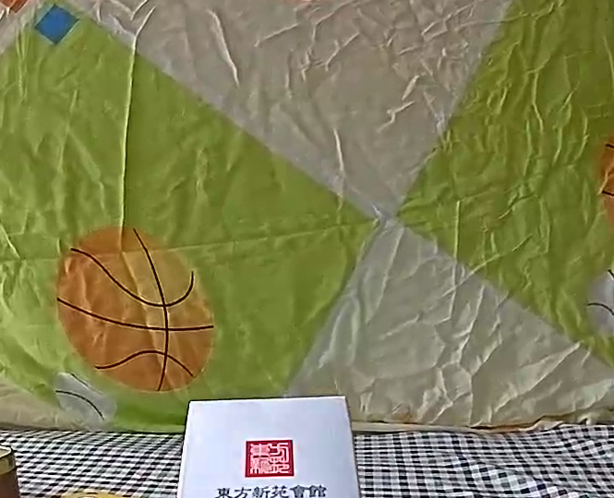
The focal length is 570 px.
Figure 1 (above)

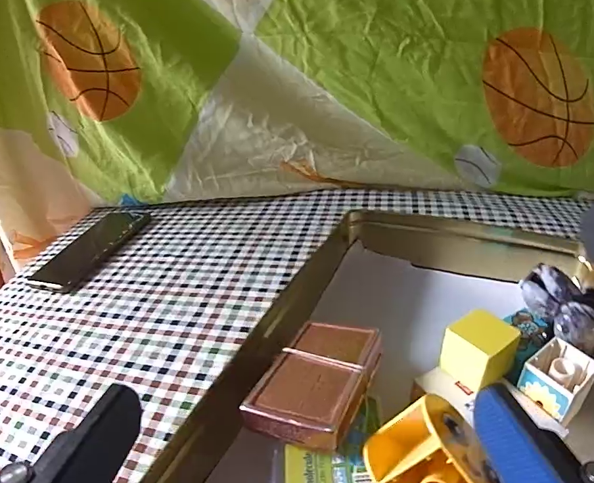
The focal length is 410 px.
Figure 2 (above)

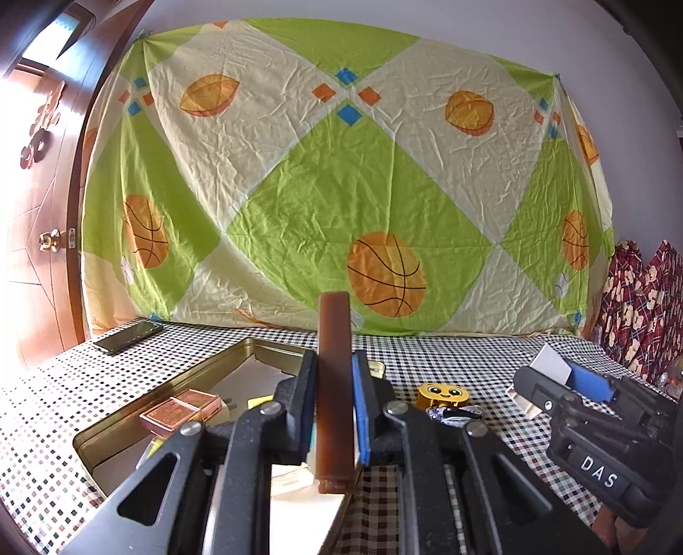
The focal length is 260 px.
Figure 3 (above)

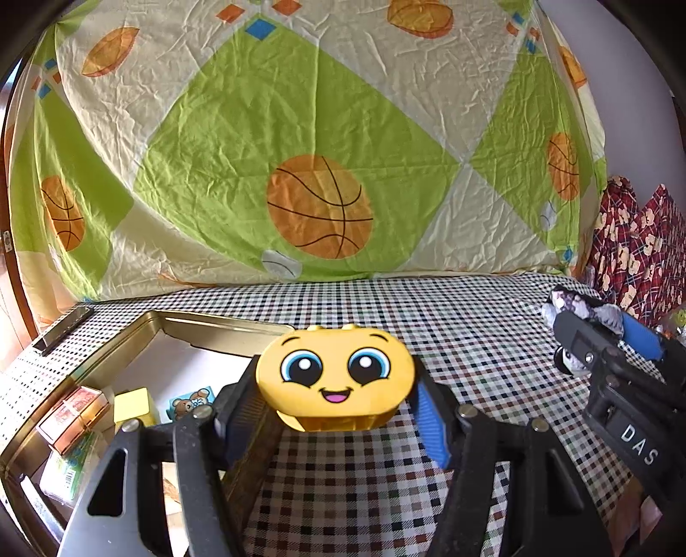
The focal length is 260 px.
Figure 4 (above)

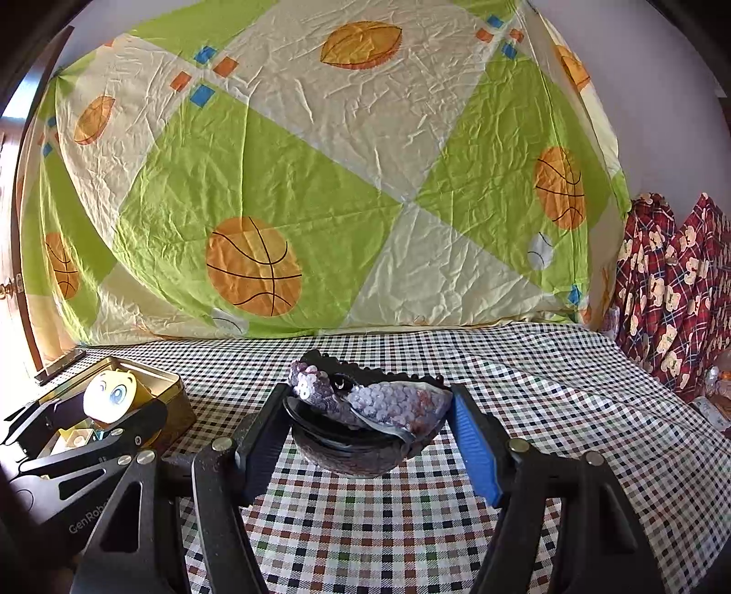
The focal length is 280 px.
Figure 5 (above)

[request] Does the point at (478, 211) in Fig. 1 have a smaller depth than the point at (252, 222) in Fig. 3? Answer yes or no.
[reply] No
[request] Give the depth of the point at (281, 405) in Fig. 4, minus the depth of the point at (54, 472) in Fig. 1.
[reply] -32.5 cm
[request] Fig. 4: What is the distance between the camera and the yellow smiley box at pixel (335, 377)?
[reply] Roughly 9.5 cm
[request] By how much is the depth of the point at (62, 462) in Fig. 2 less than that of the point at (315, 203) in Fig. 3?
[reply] 37.8 cm
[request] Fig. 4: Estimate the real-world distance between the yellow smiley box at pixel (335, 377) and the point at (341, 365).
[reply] Roughly 0.6 cm
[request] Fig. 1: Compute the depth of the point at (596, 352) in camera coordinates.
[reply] Roughly 53.1 cm
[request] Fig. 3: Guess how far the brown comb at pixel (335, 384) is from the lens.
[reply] Roughly 10.7 cm
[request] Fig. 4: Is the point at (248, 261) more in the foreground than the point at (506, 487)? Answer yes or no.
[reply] No
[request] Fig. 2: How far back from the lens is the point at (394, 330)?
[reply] Roughly 24.9 cm
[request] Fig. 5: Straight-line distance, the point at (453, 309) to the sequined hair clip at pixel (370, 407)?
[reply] Roughly 37.2 cm
